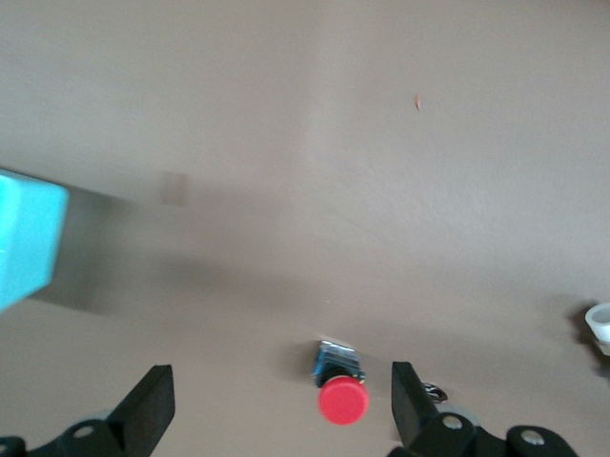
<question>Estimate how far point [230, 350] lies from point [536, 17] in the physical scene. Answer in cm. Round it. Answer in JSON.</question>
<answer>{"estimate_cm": 40}</answer>
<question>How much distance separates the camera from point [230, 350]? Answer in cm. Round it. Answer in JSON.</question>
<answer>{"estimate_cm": 34}</answer>
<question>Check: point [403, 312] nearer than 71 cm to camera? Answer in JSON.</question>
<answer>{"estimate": true}</answer>
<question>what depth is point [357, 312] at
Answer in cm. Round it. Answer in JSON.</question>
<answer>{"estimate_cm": 34}</answer>
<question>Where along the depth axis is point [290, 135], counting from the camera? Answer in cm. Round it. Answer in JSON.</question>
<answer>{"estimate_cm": 32}</answer>
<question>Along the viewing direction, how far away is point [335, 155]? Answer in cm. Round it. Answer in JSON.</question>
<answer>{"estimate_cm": 32}</answer>
